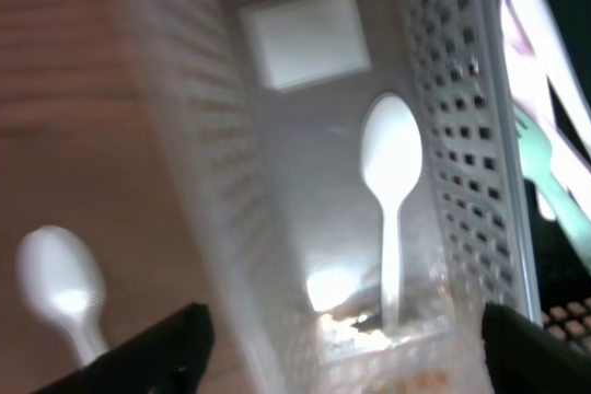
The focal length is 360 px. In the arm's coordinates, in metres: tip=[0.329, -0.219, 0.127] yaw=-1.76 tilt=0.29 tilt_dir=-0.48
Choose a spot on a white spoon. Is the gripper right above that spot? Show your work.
White spoon: at (392, 149)
Going straight down, the gripper lands at: (323, 211)
Offset right in the image ≈ 0.043 m
Offset up in the image ≈ 0.040 m
Image right, in the arm's axes = (cos(yaw), sin(yaw)) = (cos(-1.76), sin(-1.76)) = (-0.188, -0.982)
Image up, in the arm's axes = (-sin(yaw), cos(yaw)) = (0.982, -0.188)
Move = offset right × image right + offset up × image up = 0.043 × (-0.188, -0.982) + 0.040 × (0.982, -0.188) = (0.031, -0.050) m
New position = tip + move = (0.329, -0.219) + (0.031, -0.050) = (0.360, -0.269) m
Length of the move = √(0.031² + (-0.050)²) = 0.059 m
Lined up (within 0.02 m)? 0.059 ≥ 0.02, so no
